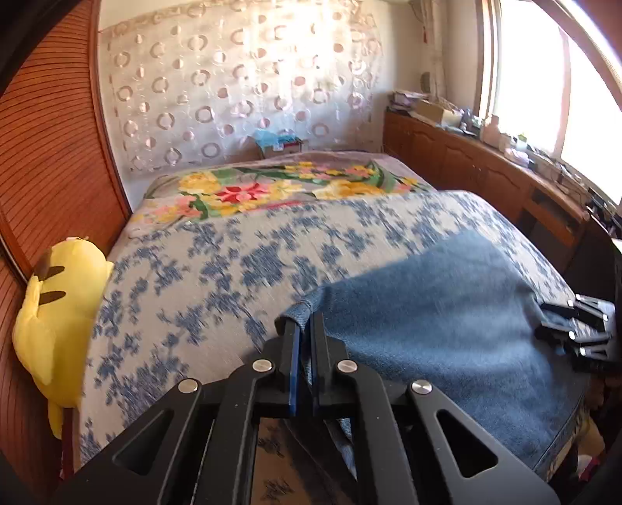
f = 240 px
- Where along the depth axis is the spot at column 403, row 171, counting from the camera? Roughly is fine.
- I'd say 117 centimeters.
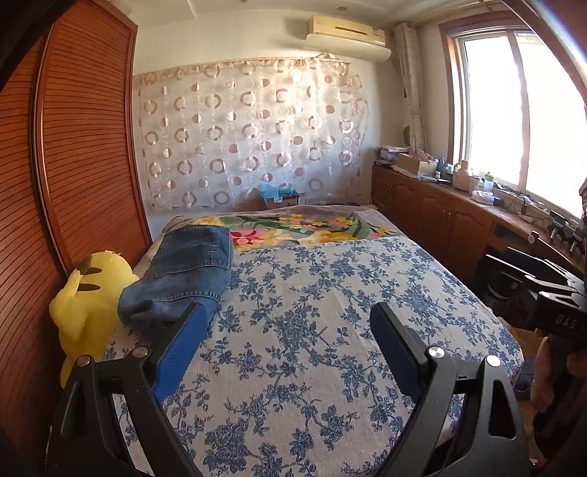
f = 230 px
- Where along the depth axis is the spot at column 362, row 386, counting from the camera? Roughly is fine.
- I'd say 22 centimeters.
